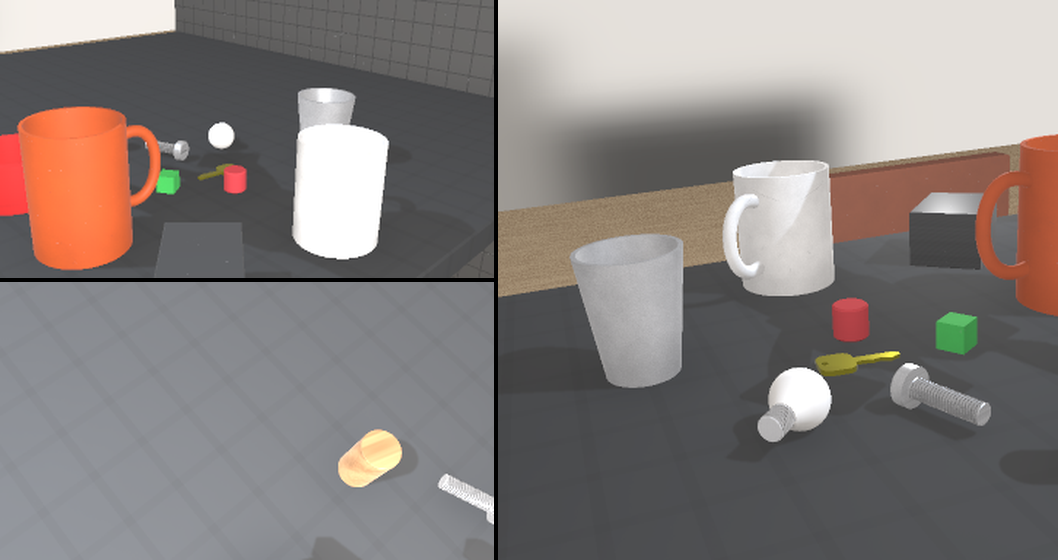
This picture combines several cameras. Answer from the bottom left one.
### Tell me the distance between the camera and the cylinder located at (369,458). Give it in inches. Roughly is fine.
12 in

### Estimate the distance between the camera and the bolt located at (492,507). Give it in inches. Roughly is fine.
13 in

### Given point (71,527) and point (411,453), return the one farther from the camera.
Point (411,453)

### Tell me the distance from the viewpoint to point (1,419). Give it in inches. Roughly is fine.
13 in

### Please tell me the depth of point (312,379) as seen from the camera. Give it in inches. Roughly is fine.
14 in

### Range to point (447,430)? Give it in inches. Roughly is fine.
14 in

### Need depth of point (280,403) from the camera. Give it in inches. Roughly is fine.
14 in

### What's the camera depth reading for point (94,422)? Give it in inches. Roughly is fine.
13 in

